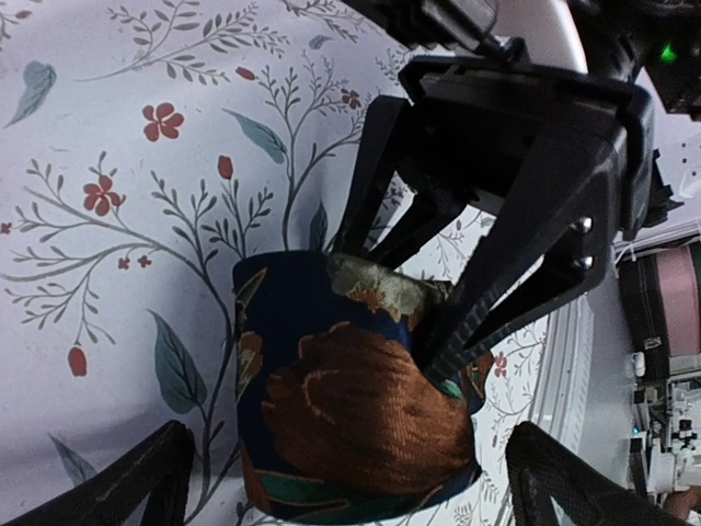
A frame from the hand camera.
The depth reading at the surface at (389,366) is 0.084 m.
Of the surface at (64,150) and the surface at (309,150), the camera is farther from the surface at (309,150).
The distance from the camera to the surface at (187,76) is 0.126 m.
